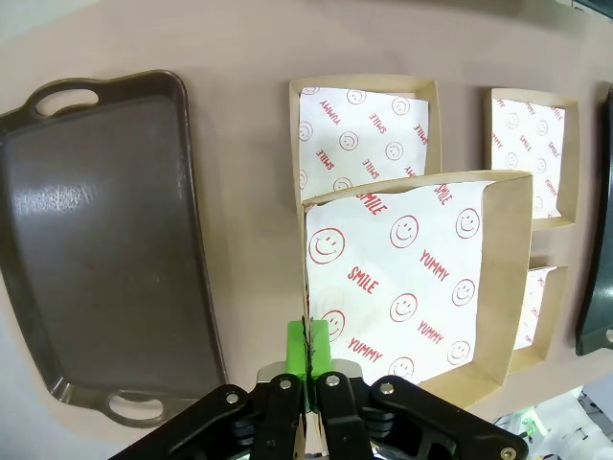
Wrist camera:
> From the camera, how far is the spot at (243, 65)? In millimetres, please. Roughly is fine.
About 292 mm.
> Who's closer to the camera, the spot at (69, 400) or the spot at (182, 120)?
The spot at (182, 120), it seems.
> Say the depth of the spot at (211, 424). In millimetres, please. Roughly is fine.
Around 83 mm.
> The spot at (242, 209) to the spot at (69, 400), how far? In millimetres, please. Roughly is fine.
Close to 383 mm.
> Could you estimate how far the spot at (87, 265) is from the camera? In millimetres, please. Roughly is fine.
335 mm from the camera.
